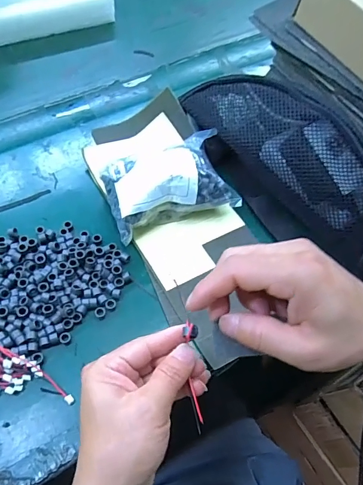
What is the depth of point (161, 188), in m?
0.392
